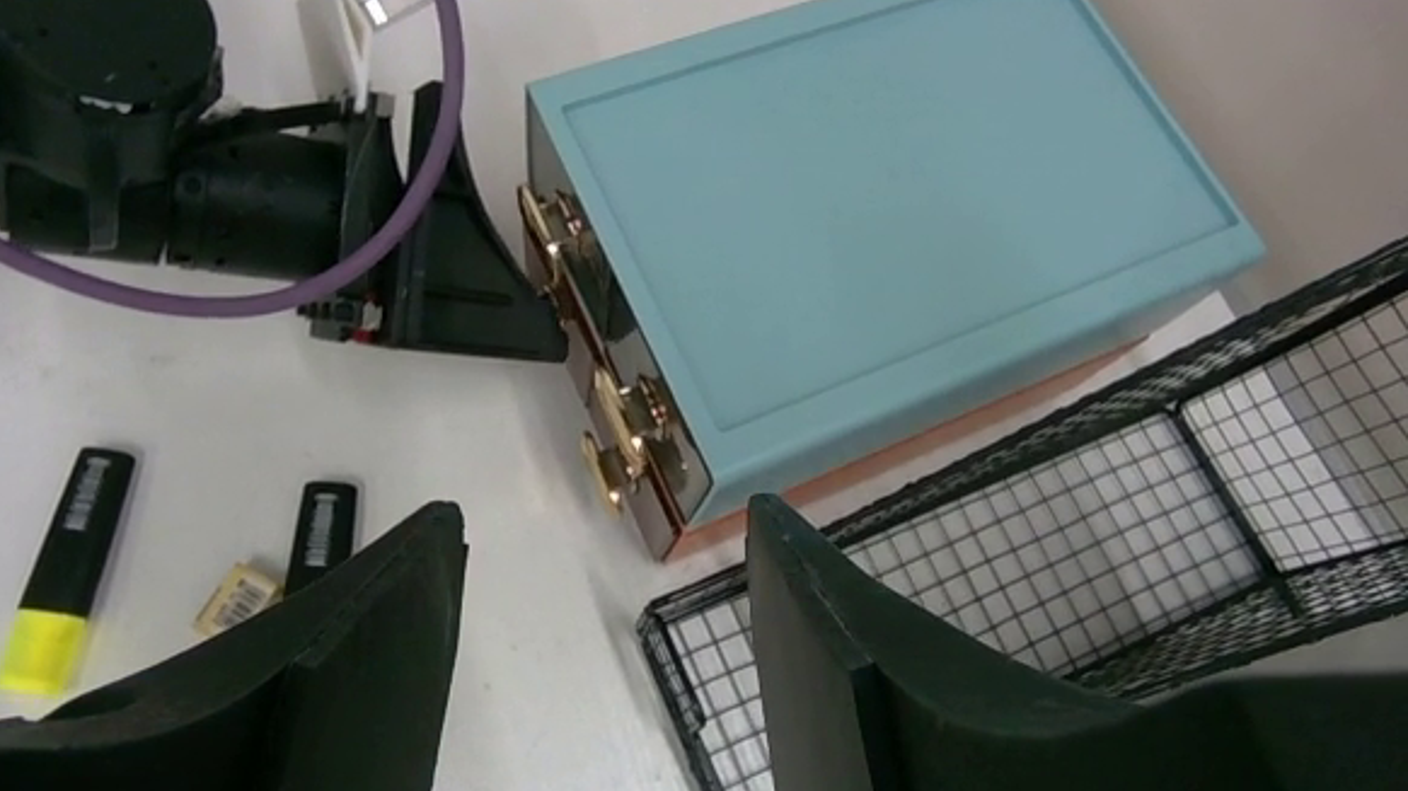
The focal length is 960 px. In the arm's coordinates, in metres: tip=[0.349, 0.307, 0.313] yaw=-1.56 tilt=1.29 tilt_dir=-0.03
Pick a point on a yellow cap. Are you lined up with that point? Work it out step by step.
Yellow cap: at (44, 644)
Where the gripper would land if lowered straight down: (545, 706)
Offset right in the image ≈ -0.205 m
Offset up in the image ≈ 0.021 m
Image right, in the arm's axes = (cos(yaw), sin(yaw)) = (cos(-1.56), sin(-1.56)) = (0.011, -1.000)
Image up, in the arm's axes = (-sin(yaw), cos(yaw)) = (1.000, 0.011)
Move = offset right × image right + offset up × image up = -0.205 × (0.011, -1.000) + 0.021 × (1.000, 0.011) = (0.019, 0.205) m
New position = tip + move = (0.349, 0.307) + (0.019, 0.205) = (0.368, 0.512) m
Length of the move = √(0.019² + 0.205²) = 0.206 m
Lined up (within 0.02 m)? 0.206 ≥ 0.02, so no
